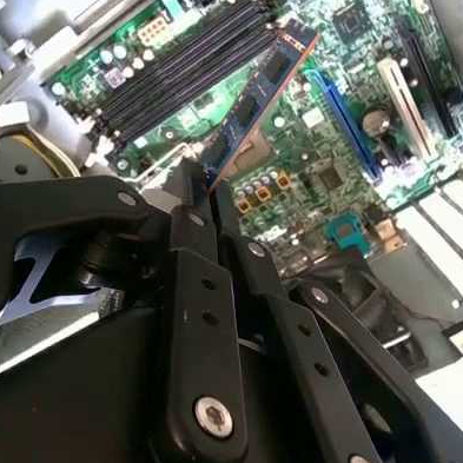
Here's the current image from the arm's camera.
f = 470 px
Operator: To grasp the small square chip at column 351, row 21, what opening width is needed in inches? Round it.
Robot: Approx. 1 in.
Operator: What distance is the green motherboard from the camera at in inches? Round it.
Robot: Approx. 15 in.
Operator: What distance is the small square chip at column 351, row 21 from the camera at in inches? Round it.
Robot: Approx. 12 in.
